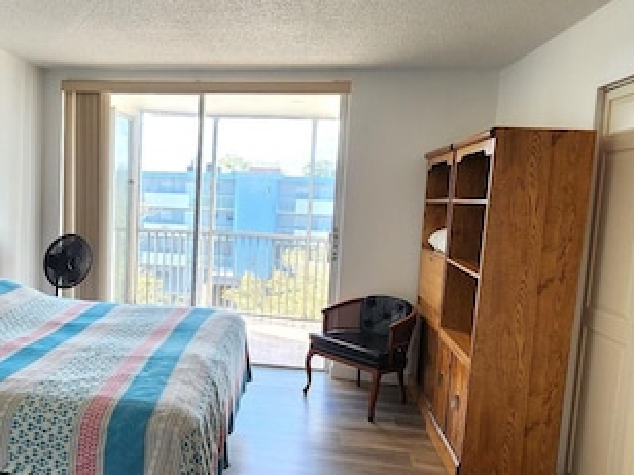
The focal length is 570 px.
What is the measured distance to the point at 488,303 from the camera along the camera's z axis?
10.1 ft

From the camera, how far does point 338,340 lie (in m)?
4.16

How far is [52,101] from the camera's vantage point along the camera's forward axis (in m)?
4.47

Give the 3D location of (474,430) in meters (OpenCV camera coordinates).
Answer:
(0.76, 0.99, 3.10)

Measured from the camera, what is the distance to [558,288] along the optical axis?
308 centimetres

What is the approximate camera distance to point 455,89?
14.9 ft

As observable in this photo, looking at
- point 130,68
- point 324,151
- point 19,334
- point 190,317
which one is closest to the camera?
point 19,334

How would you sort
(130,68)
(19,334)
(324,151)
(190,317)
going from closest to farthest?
(19,334) → (190,317) → (130,68) → (324,151)

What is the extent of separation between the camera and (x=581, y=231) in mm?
3044

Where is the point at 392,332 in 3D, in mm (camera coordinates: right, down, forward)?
(456, 638, 3958)

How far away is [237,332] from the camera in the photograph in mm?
3279

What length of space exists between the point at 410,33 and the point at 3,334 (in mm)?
2857

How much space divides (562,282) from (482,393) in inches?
26.8

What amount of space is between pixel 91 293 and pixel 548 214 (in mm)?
3522

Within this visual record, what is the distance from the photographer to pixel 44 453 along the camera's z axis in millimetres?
1835

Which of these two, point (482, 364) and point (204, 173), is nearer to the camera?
point (482, 364)

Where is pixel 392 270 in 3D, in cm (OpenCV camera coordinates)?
(54, 26, 465)

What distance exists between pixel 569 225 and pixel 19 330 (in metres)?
2.85

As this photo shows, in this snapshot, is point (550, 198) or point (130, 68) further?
point (130, 68)

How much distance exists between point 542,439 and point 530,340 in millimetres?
509

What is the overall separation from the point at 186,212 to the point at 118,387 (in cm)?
316

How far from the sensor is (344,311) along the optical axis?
4549 mm

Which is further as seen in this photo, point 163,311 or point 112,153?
point 112,153
